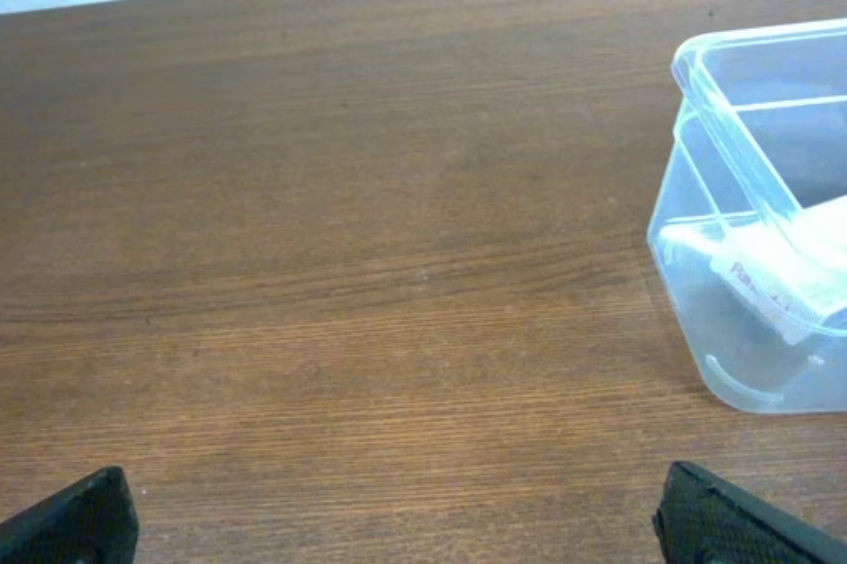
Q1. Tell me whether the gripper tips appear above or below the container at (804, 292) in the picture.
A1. below

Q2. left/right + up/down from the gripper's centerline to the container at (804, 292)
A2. right 0.124 m, up 0.002 m

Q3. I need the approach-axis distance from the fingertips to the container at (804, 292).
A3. 0.080 m

